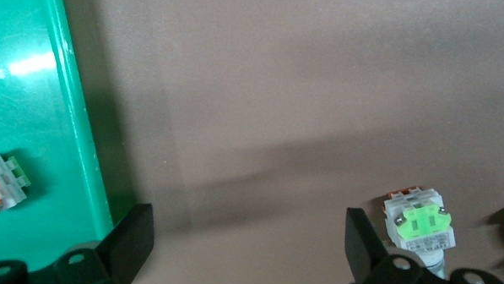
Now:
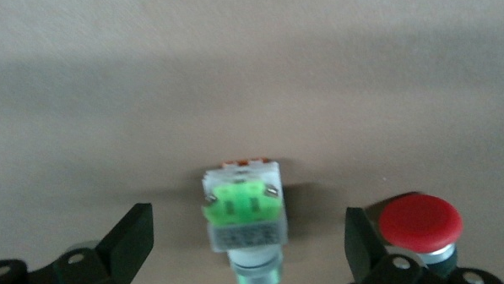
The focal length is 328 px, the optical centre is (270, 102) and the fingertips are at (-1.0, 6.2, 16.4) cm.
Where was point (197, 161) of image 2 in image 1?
[370, 195]
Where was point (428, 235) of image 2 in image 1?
out of view
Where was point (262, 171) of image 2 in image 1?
[427, 196]
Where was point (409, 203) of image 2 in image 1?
out of view
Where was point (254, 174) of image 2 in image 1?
[424, 199]
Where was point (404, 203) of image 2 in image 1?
out of view
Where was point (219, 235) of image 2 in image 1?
[408, 245]
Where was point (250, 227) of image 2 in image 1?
[429, 237]
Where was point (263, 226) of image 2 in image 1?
[439, 235]
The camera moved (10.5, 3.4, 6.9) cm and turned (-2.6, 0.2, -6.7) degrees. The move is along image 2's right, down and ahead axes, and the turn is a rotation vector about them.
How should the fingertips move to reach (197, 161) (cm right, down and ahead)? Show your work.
Same point in image 1: (370, 195)
Lens distortion: small
Without the rotation = (370, 195) rotated by (2.6, -0.2, 6.7) degrees = (357, 190)
Disparity in x = 357 - 197 = 160 px
Pixels from centre = 357 - 270 = 87 px
Depth = (focal length * move right - pixels from centre * move ahead) / disparity = (328 * 10.5 - 87 * 6.9) / 160 = (3444 - 600.3) / 160 = 2843.7 / 160 = 17.8 cm
Right of the camera = (x - centre x) * depth / focal length = (197 - 270) * 17.8 / 328 = -4.0 cm
Down from the camera = (y - centre y) * depth / focal length = (161 - 102) * 17.8 / 328 = 3.2 cm
From the fingertips = (right, down, depth) - fingertips = (-4.0, 3.2, 17.8) - (-1.0, 6.2, 16.4) = (-3.0, -3.0, 1.4) cm
Between the fingers? no
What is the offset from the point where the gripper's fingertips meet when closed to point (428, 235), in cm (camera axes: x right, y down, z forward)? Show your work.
Same point in image 1: out of view, so can't triangulate
Estimated depth: about 15.5 cm
Right of the camera = (x - centre x) * depth / focal length = (428 - 270) * 15.5 / 328 = 7.5 cm
Down from the camera = (y - centre y) * depth / focal length = (235 - 102) * 15.5 / 328 = 6.3 cm
From the fingertips = (right, down, depth) - fingertips = (7.5, 6.3, 15.5) - (-1.0, 6.2, 16.4) = (8.5, 0.1, -0.9) cm
Between the fingers? no
